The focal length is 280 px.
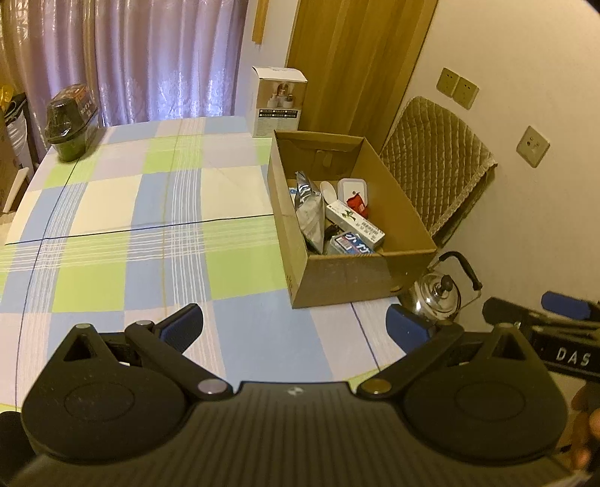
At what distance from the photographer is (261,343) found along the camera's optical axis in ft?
1.279

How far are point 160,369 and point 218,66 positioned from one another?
1.715m

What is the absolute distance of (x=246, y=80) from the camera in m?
1.251

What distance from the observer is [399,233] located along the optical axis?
1.631ft

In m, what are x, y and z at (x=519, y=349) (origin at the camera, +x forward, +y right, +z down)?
(0.067, 0.075, 0.037)

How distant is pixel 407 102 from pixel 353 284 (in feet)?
2.929

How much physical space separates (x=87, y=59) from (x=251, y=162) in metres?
1.301

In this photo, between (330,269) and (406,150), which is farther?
(406,150)

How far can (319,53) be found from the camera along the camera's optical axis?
0.749m

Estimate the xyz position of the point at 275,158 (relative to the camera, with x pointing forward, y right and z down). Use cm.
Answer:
(52.7, -4.1, -15.7)

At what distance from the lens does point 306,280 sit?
377mm

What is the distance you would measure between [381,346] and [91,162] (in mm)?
792

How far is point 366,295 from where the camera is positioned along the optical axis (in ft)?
1.487

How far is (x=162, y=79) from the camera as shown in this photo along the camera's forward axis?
51.75 inches

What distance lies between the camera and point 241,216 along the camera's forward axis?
552mm

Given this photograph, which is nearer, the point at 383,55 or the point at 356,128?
the point at 383,55

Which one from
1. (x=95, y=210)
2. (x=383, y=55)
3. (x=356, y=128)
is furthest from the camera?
(x=356, y=128)

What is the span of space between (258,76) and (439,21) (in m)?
0.715

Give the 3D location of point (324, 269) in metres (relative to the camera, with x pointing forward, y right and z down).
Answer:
(0.364, 0.037, 0.039)

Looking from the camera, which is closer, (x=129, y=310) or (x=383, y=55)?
(x=129, y=310)

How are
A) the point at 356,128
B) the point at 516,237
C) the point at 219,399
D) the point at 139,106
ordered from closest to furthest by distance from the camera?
the point at 219,399 < the point at 516,237 < the point at 356,128 < the point at 139,106

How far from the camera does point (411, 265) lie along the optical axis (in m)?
0.406

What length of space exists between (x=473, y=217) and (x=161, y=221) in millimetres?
886
